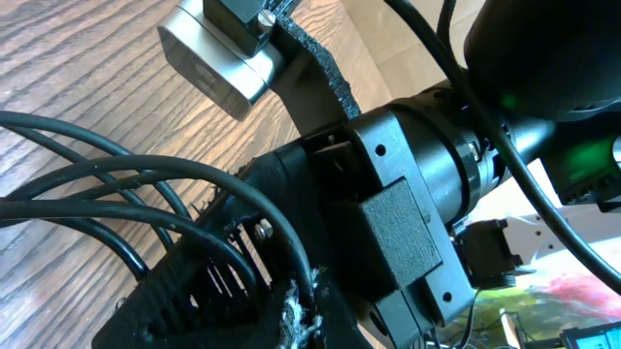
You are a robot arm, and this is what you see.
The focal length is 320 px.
The scene depth at the surface at (224, 325) is 102mm.
Comparing how far the surface at (289, 279) and the surface at (179, 93) are from the camera, the nearer is the surface at (289, 279).
The distance from the surface at (52, 46) to the surface at (289, 279) is 196mm.
The 3D distance between the surface at (167, 128) and the surface at (371, 198) comes to 186mm.
